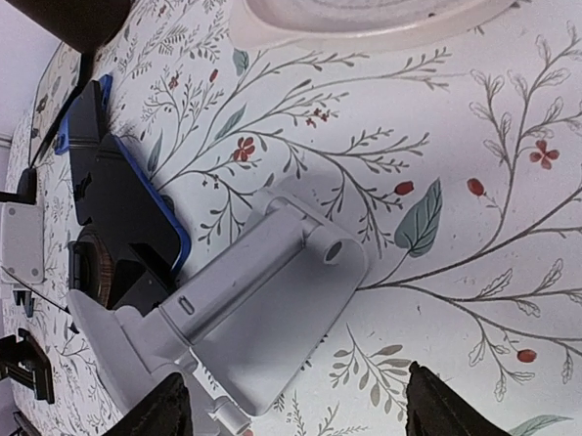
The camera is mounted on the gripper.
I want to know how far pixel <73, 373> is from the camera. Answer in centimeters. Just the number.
29.8
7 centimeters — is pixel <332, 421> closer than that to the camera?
no
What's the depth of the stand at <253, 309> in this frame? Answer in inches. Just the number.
6.6
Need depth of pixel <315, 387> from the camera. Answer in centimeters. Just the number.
14.7
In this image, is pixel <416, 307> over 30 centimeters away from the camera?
no
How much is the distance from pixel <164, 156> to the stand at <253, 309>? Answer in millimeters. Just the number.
132
